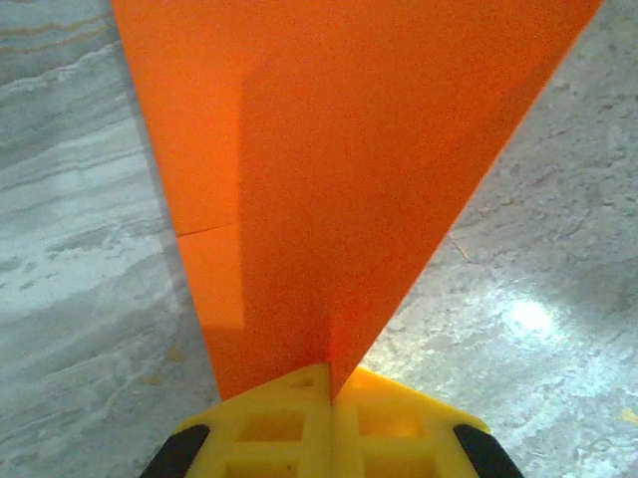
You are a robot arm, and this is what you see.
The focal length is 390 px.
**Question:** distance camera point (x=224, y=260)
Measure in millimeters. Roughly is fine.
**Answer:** 90 millimeters.

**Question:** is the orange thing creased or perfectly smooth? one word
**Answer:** creased

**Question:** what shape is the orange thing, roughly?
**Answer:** a wedge that narrows toward the gripper

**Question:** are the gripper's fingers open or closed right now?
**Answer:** closed, fingertips together

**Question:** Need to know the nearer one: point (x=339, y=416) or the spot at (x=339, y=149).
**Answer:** Point (x=339, y=416).

